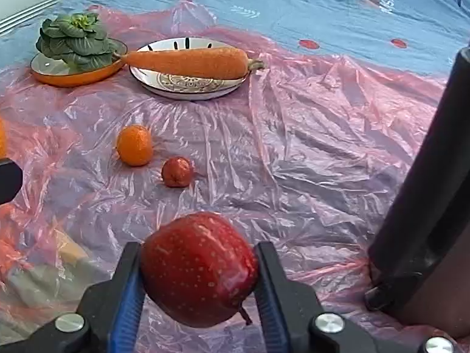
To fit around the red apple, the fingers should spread 3.4 cm.
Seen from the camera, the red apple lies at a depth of 9.9 cm.
